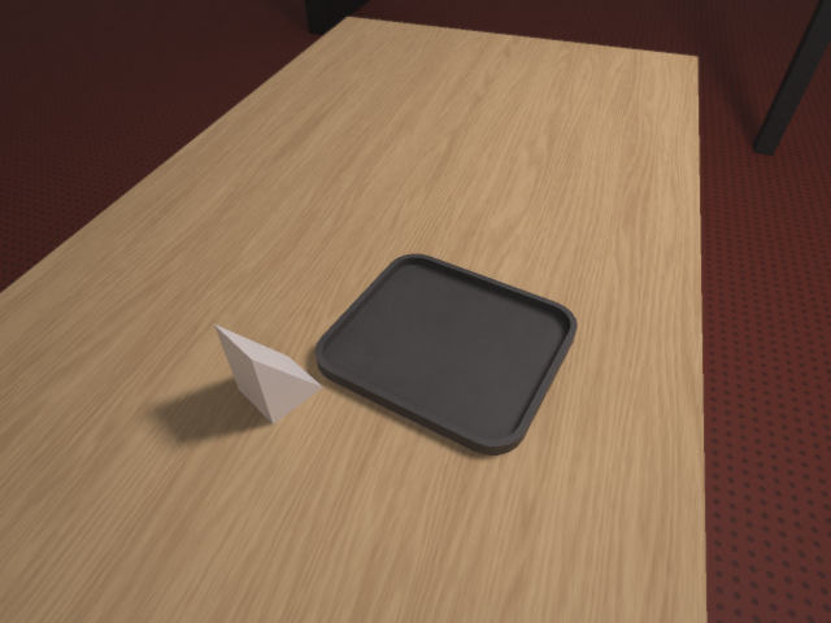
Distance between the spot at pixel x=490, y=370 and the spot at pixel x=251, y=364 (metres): 0.184 meters
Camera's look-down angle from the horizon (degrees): 45 degrees
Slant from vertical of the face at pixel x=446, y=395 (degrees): 90 degrees
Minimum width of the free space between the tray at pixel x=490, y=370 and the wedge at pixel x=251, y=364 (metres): 0.007 meters
